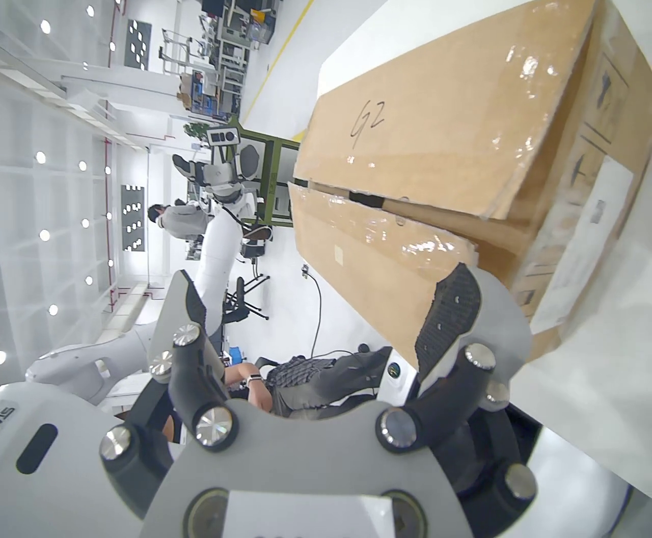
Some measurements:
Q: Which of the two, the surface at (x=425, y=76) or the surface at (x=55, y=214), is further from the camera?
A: surface at (x=55, y=214)
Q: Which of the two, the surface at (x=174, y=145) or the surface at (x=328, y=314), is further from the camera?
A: surface at (x=174, y=145)
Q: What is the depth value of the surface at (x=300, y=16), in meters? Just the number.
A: 2.5
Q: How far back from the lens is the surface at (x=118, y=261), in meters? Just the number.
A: 5.4
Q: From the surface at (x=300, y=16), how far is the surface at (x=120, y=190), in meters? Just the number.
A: 5.2
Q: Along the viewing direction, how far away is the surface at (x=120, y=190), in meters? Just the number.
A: 5.3
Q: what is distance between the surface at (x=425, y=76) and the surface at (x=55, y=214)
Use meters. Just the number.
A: 6.3
